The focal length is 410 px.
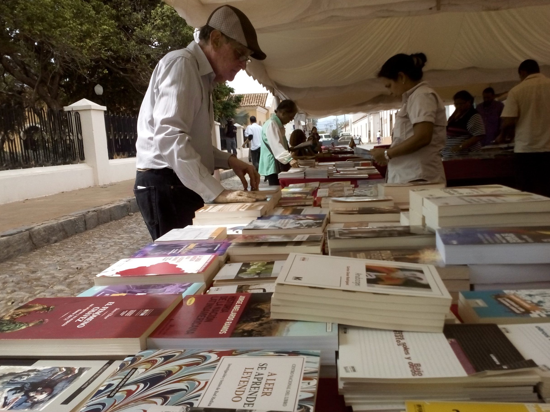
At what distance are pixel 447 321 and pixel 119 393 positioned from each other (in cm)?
56

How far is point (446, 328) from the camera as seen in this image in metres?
0.70

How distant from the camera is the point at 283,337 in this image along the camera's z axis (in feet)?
2.26

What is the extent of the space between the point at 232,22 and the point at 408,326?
1.45 metres

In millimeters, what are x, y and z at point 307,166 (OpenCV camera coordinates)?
(378, -452, 4706)

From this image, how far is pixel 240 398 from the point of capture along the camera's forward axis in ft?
1.79

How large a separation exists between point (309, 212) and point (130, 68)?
1670cm

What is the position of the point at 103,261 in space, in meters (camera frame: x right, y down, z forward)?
(-1.65, 0.53, 3.96)

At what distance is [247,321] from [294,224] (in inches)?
26.6

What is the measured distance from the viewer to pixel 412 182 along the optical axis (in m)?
2.17

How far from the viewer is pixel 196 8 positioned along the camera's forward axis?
2.68 metres

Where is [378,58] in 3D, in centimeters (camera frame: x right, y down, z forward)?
(141, -200, 556)

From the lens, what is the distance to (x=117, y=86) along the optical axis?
17914mm

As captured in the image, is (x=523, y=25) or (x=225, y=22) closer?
(x=225, y=22)

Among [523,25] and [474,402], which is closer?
[474,402]

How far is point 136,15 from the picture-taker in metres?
15.5

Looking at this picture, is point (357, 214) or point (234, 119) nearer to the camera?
point (357, 214)

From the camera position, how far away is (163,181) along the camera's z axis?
1.86m

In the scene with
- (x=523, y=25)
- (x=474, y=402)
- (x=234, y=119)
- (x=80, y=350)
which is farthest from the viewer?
(x=234, y=119)

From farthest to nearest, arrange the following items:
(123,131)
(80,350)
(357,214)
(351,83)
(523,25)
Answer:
(123,131), (351,83), (523,25), (357,214), (80,350)

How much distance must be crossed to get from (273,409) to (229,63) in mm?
1608

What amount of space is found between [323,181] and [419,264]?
2.59 metres

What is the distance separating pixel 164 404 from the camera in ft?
1.80
